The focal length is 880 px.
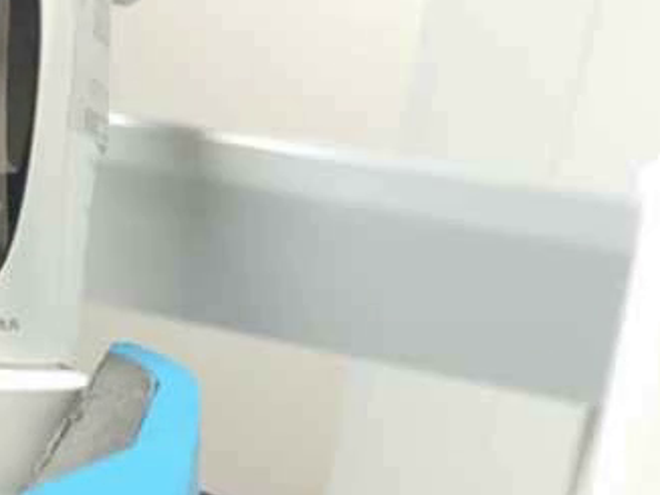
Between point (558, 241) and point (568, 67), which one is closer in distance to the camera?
point (558, 241)

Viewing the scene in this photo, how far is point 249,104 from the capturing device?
104.4 cm

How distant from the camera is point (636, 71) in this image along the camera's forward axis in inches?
11.72

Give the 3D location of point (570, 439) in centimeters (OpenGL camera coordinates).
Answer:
(8.2, -6.6, -30.7)

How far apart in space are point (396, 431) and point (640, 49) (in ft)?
0.721

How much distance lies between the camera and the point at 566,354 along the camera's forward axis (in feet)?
0.702

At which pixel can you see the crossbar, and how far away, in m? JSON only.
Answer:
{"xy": [372, 255], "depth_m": 0.220}

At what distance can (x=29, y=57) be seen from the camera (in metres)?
0.117

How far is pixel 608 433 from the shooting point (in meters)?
0.209

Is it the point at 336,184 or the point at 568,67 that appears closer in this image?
the point at 336,184

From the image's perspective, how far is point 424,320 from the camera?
219 mm

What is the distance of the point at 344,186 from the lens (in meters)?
0.221

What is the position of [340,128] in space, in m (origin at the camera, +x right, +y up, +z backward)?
(0.011, 0.138, -1.027)

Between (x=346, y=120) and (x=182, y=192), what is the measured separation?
812 millimetres

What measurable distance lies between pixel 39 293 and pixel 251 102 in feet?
3.083

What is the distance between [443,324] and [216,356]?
91.0 centimetres

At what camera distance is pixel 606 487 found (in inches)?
8.15

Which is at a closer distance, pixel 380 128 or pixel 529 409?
pixel 529 409
